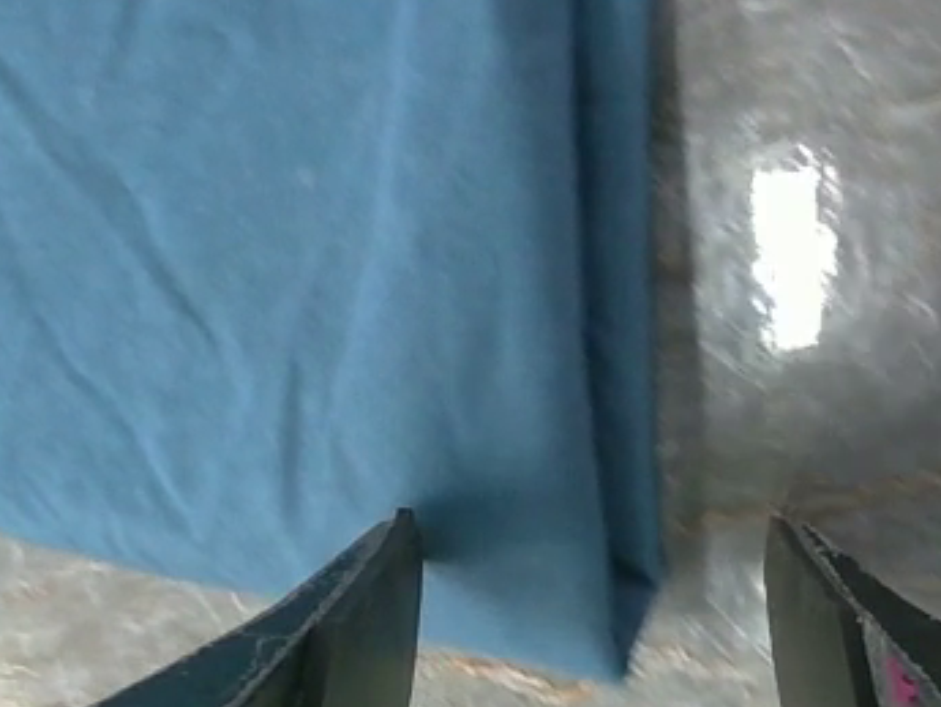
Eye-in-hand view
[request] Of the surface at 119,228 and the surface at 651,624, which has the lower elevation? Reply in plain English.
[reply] It's the surface at 651,624.
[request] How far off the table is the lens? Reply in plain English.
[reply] It's 14 cm up.
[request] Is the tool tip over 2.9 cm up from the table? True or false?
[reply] false
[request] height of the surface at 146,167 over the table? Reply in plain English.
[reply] Its height is 3 cm.
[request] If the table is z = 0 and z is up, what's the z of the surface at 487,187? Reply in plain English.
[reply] It's 2 cm up.
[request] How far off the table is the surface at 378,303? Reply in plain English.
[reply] Its height is 3 cm.
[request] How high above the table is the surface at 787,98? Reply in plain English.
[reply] It's 0 cm up.
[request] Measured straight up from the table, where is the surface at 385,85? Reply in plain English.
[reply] It's 2 cm up.
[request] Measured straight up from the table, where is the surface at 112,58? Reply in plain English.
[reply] Its height is 3 cm.
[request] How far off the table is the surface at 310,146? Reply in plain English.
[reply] It's 2 cm up.
